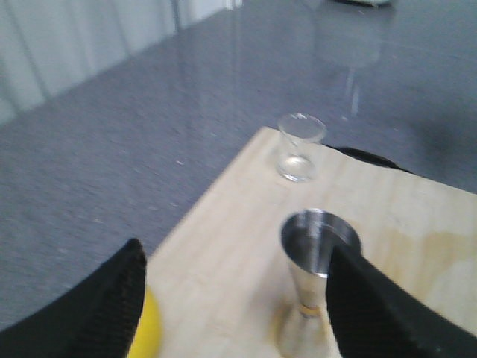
[request] What horizontal-and-vertical displacement aligns the gripper with the yellow lemon located at (146,343)? Reply in plain English.
[reply] To aim the arm at the yellow lemon located at (146,343), jog it 57 mm left and 116 mm down.
[request] How much left-right adjustment before the fingers are lined up with the cup located at (302,158)? Reply in plain English.
[reply] The left/right gap between the gripper fingers and the cup located at (302,158) measures 83 mm right.
[request] What lateral correction lines the TCP up with the jigger located at (311,231)? Reply in plain English.
[reply] The side offset from the fingertips to the jigger located at (311,231) works out to 48 mm right.
[request] how far forward along the gripper's pointing direction is the yellow lemon located at (146,343) relative to the finger tips
Reply in plain English.
[reply] The forward distance from the fingertips along the approach axis to the yellow lemon located at (146,343) is 83 mm.
